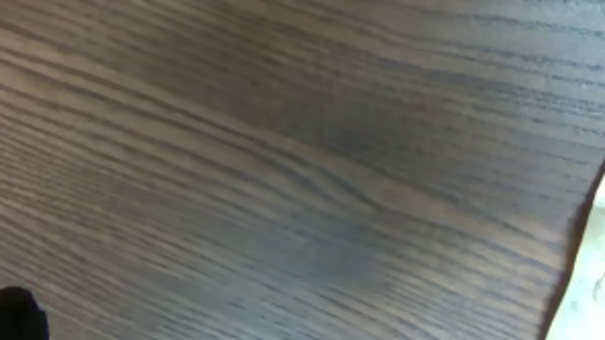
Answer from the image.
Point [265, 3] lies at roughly 25 centimeters from the camera.
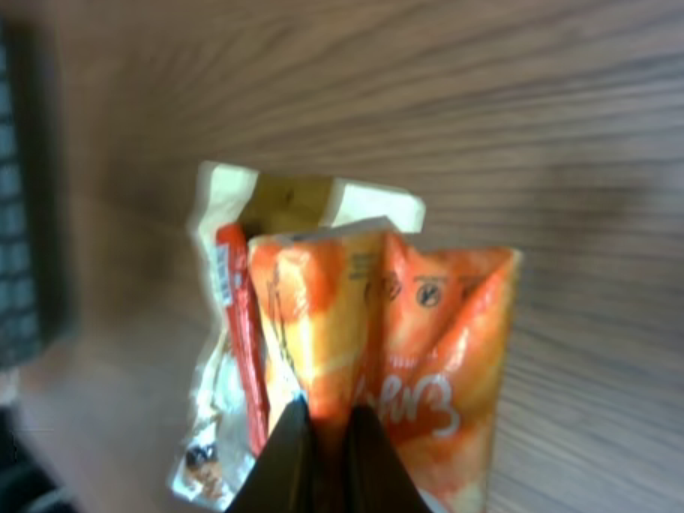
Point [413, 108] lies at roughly 21 centimeters from the camera.
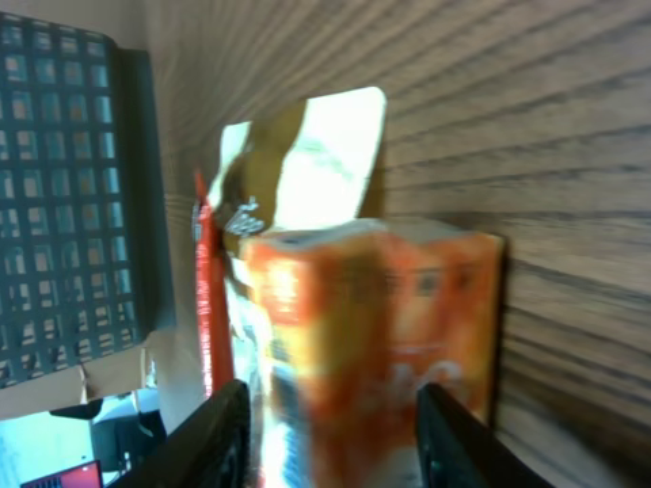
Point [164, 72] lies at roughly 42 centimeters from the camera.
